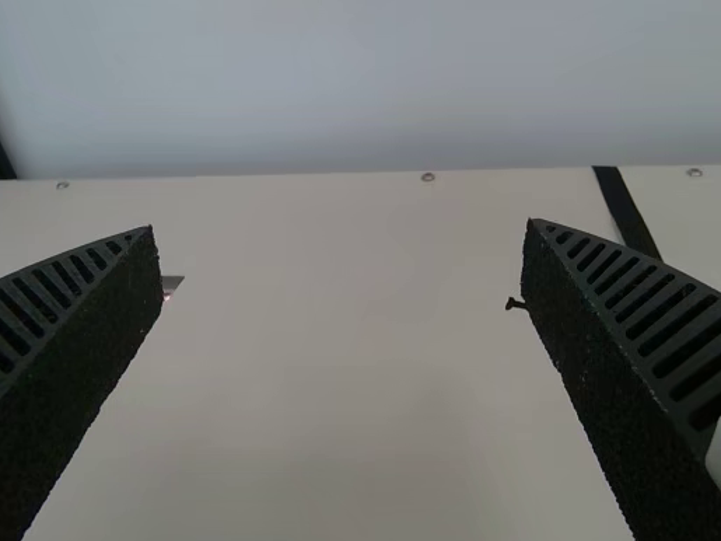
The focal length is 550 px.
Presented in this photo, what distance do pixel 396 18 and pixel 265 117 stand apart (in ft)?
0.62

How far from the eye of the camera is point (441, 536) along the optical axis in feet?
0.84

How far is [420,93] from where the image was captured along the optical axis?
0.59 metres

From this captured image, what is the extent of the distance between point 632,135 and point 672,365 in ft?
1.87

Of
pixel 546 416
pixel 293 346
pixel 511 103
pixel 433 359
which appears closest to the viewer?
pixel 546 416

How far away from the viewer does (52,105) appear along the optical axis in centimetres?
68.1

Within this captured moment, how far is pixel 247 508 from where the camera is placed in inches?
11.14

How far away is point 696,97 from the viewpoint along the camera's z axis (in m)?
0.54

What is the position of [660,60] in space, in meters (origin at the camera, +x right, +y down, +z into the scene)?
(0.299, -0.209, 0.526)

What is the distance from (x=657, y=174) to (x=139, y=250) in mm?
525

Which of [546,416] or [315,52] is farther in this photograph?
[315,52]

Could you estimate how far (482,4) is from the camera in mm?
528

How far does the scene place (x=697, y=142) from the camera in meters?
0.56

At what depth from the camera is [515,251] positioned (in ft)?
1.44

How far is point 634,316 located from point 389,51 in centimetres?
54.0

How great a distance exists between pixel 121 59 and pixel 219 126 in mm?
133

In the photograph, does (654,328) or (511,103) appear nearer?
(654,328)

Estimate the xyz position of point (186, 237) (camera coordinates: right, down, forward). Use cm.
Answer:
(-16.5, -3.2, 52.8)

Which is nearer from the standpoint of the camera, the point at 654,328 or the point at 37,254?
the point at 654,328

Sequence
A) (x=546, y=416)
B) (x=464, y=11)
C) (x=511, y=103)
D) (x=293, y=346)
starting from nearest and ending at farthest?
(x=546, y=416)
(x=293, y=346)
(x=464, y=11)
(x=511, y=103)

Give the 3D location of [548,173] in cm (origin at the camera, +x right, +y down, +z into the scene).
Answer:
(19.0, -9.8, 54.6)

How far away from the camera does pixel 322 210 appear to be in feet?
1.76

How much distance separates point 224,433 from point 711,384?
29.5 centimetres
